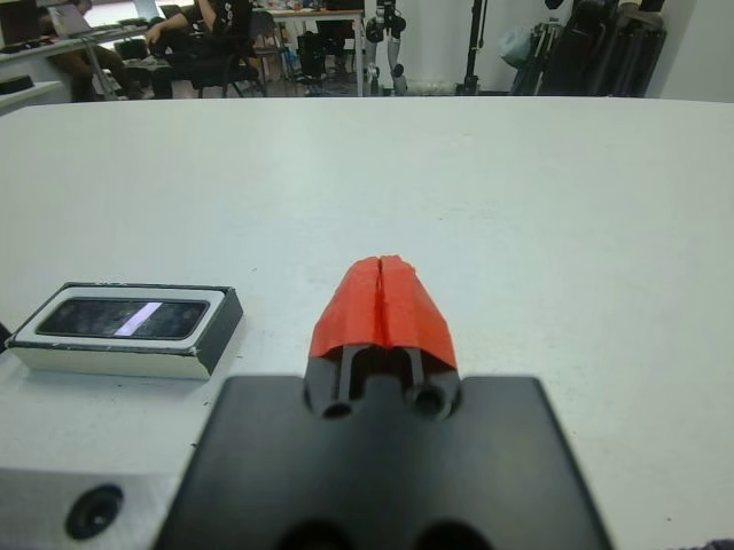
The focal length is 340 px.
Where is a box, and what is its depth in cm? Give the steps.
Position in the image: (120, 331)
Opposite edges: (23, 324), (230, 334)
Size in the image = sqrt((230 - 23)^2 + (334 - 324)^2) = 207 px
Real size: about 10.6 cm
Distance = focal length * real size / size in the image = 340 * 10.6 / 207 = 17.4 cm
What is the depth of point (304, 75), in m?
3.131
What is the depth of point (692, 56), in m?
1.813
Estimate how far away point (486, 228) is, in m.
0.264
